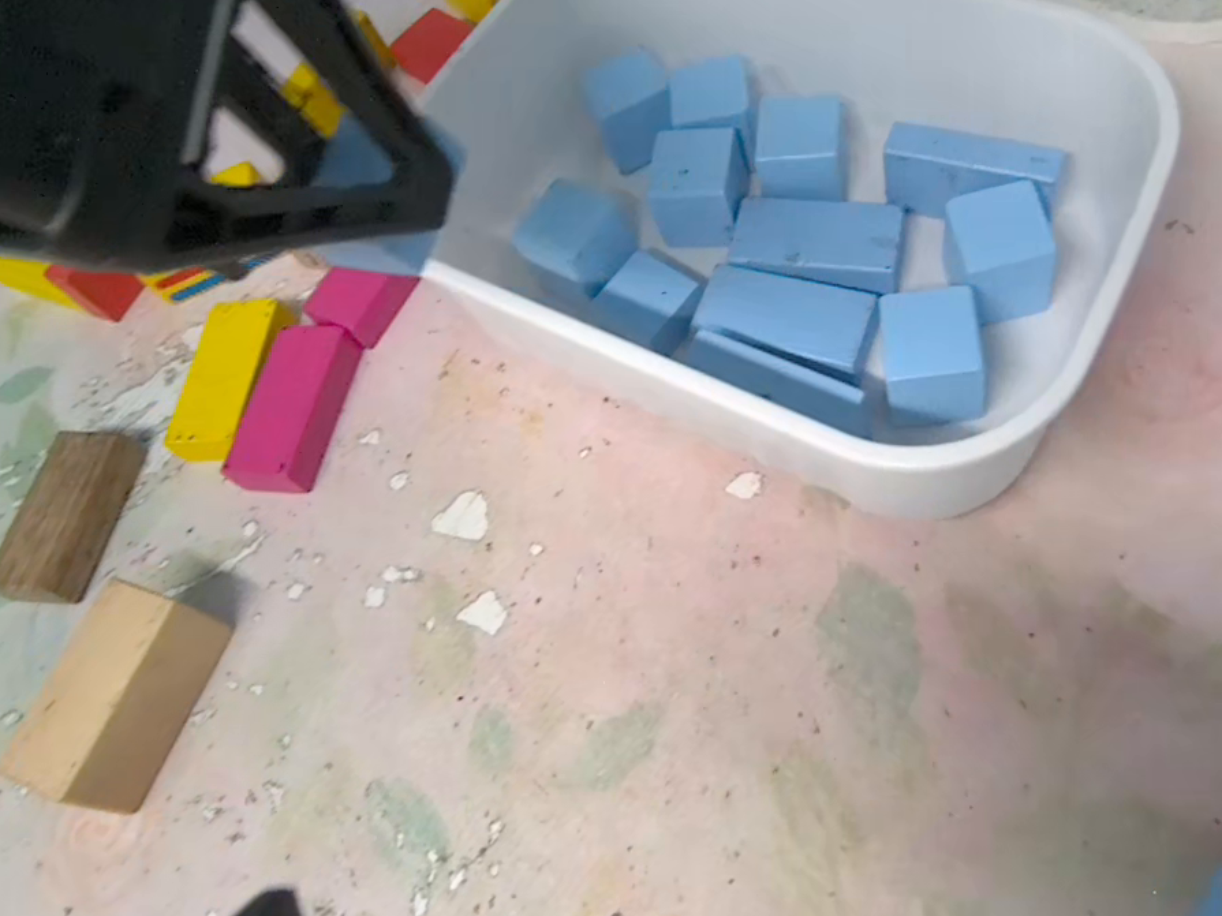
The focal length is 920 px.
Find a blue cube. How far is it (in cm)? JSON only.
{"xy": [998, 223], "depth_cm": 30.5}
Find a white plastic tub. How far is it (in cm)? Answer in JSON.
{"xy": [935, 52], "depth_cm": 33.4}
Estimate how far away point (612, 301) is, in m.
0.34
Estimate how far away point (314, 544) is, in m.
0.33
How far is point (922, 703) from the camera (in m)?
0.27
